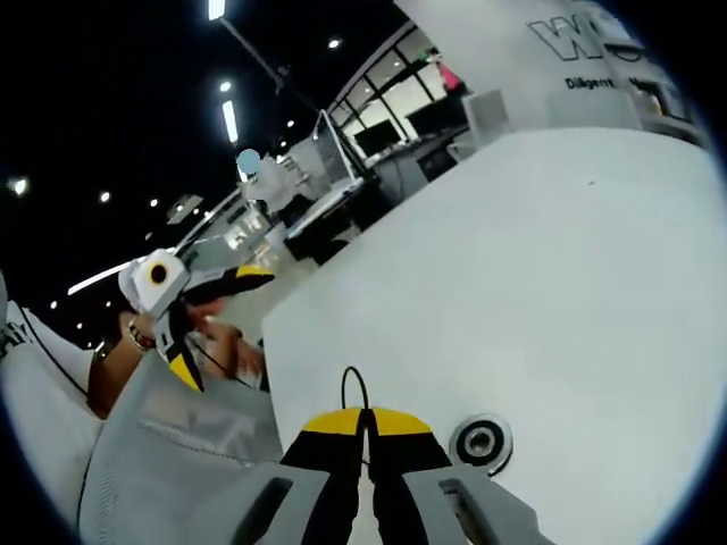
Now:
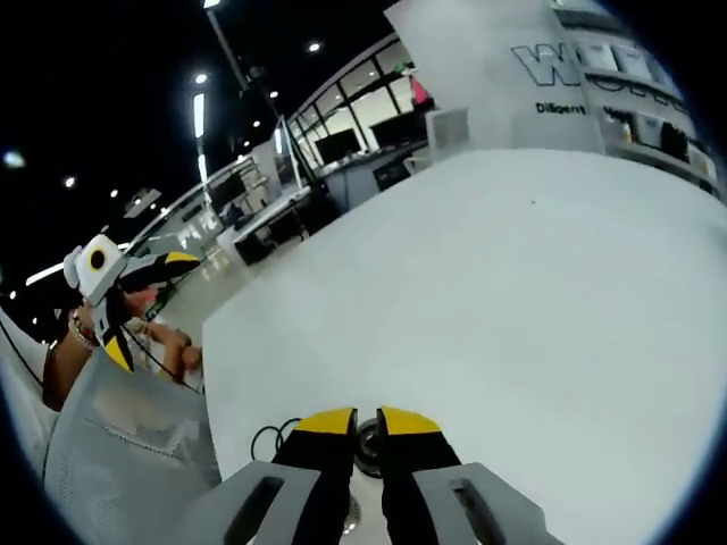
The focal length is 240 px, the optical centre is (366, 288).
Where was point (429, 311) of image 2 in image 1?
[506, 300]
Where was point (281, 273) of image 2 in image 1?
[340, 267]
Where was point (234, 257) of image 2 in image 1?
[284, 253]
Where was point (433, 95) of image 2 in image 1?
[463, 80]
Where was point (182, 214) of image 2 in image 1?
[226, 216]
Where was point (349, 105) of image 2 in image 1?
[380, 96]
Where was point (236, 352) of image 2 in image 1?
[301, 350]
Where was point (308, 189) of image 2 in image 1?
[361, 179]
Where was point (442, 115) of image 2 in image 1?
[477, 98]
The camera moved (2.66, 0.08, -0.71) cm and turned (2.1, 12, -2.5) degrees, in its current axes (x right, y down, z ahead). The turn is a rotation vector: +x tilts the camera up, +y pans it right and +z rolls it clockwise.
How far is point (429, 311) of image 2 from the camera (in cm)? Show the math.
Same point in image 1: (506, 300)
Lens distortion: too large to triangulate
Estimated depth ≈ 24.1 cm
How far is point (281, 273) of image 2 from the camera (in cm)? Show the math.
Same point in image 1: (340, 267)
Lens distortion: small
Without the rotation = (340, 267) rotated by (-2.1, -12, 2.5) degrees = (288, 273)
Shift in x = 288 − 281 = 7 px, too small to triangulate
Estimated depth ≈ 50.6 cm
